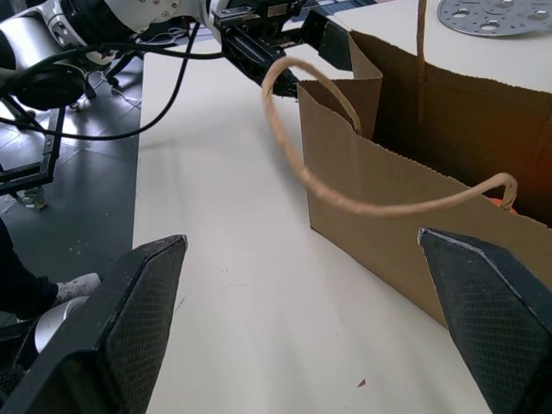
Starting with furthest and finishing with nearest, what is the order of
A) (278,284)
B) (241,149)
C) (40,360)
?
1. (241,149)
2. (278,284)
3. (40,360)

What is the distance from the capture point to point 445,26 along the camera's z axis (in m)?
0.570

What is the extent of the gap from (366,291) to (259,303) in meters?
0.083

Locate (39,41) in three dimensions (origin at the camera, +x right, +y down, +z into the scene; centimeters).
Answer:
(-21.0, -15.0, 30.3)

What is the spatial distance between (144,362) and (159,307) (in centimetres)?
1.3

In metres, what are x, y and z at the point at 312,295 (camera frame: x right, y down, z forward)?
(0.032, 0.069, 0.267)

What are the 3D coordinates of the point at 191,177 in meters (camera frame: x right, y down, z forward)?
(-0.088, -0.033, 0.373)

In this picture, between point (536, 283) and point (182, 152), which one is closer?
point (536, 283)

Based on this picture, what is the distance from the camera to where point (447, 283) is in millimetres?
88

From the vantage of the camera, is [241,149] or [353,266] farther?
[241,149]

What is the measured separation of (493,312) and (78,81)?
378mm

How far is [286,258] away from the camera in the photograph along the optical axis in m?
0.292

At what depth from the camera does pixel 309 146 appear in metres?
0.230

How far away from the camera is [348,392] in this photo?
0.219 metres

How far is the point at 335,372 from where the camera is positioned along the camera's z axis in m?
0.228

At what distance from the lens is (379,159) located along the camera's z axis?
0.573ft

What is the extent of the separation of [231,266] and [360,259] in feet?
0.354

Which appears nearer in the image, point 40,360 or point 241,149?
point 40,360

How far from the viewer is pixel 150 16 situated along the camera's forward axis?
29.4cm

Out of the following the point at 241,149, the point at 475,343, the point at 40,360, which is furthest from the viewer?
the point at 241,149

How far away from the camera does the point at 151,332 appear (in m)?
0.073

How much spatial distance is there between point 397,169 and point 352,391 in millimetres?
147

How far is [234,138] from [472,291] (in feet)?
1.164
